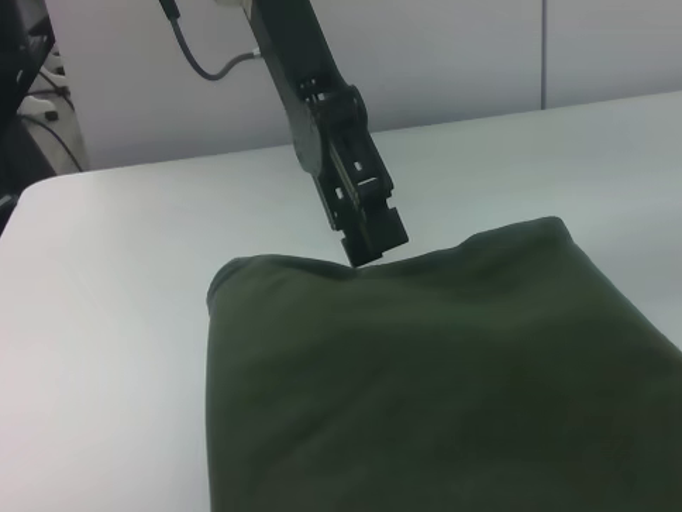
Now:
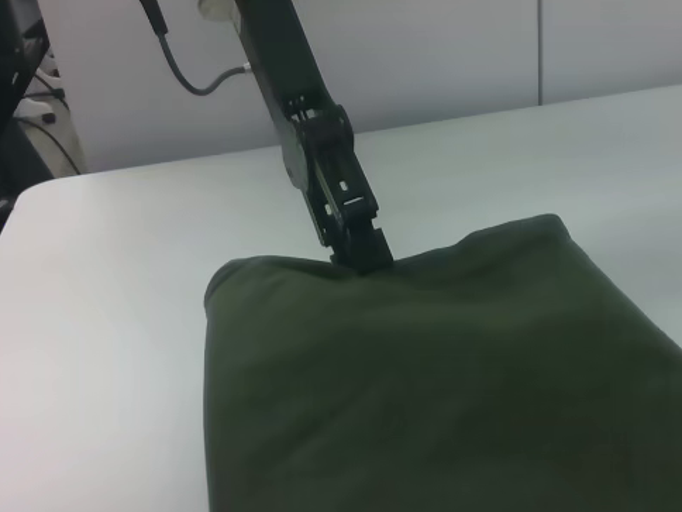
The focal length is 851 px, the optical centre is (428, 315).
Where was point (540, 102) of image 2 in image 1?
[543, 106]
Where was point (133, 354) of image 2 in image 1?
[135, 352]
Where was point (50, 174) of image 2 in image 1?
[52, 171]
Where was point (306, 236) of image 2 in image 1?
[310, 234]
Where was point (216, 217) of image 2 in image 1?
[219, 216]
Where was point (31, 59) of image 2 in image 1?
[36, 57]
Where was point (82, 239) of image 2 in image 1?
[86, 236]
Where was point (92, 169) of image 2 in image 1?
[95, 167]
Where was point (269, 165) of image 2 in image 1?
[273, 165]
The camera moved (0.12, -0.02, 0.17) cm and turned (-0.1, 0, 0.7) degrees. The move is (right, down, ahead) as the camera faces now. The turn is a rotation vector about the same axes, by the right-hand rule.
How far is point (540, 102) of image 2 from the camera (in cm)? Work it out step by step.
Same point in image 1: (543, 106)
Lens distortion: small
Without the rotation = (543, 106) rotated by (0.1, 0, -0.7) degrees = (540, 103)
Parallax in y = 103 - 102 = 1 px, too small to triangulate
Depth by eye: about 78.0 cm
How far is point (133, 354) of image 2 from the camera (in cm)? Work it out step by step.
Same point in image 1: (135, 352)
Lens distortion: small
Without the rotation = (135, 352) rotated by (0.1, 0, -0.7) degrees = (135, 354)
Parallax in x = 135 - 133 = 2 px, too small to triangulate
Depth by eye: about 44.0 cm
